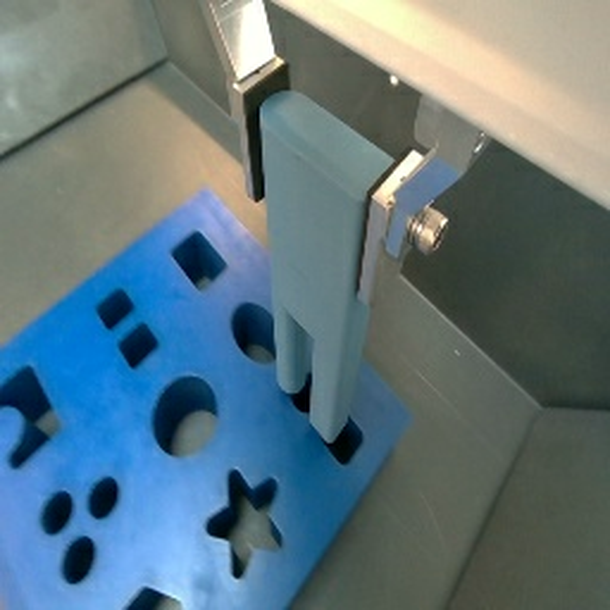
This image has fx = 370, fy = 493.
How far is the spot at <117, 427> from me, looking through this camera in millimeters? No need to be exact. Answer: 241
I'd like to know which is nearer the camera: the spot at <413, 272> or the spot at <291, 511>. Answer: spot at <291, 511>
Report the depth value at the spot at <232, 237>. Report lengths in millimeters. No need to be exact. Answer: 313
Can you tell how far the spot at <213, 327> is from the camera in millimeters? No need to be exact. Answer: 276
